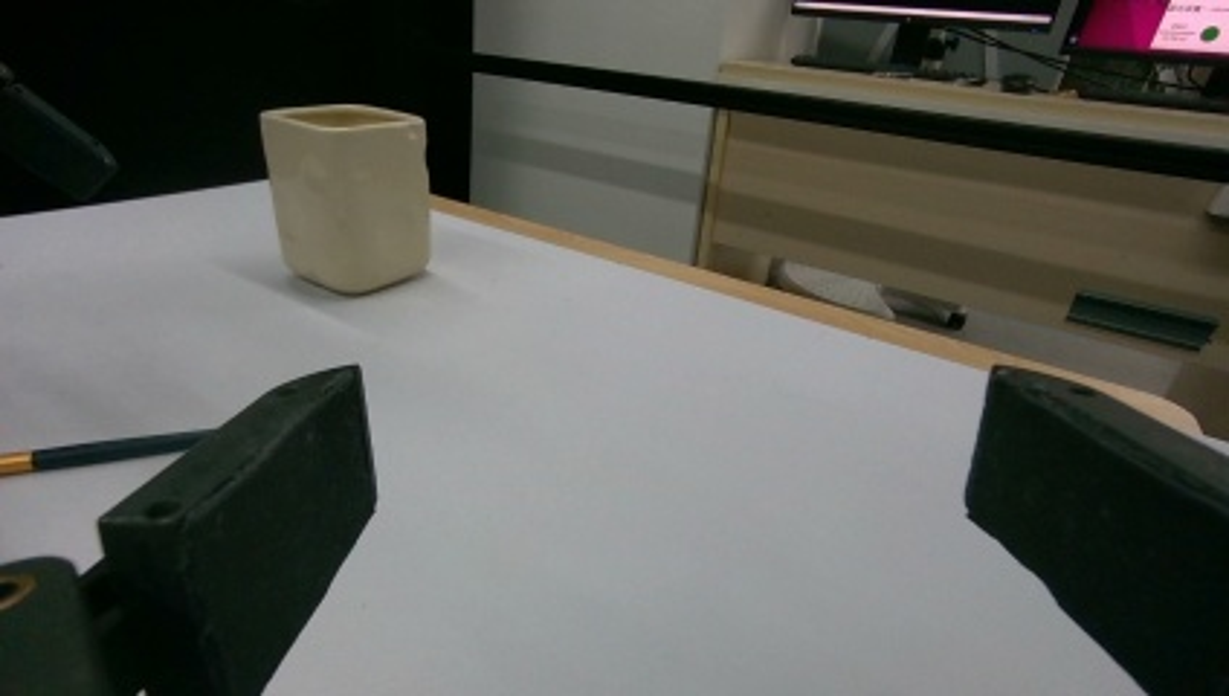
Depth reading at the cup?
[A] 27 cm
[B] 38 cm
[B] 38 cm
How far back from the lens is the pen?
[A] 10 cm
[B] 16 cm
[C] 40 cm
[D] 25 cm
[D] 25 cm
How about the cup, does it exceed 4 cm across?
[A] Yes
[B] No
[A] Yes
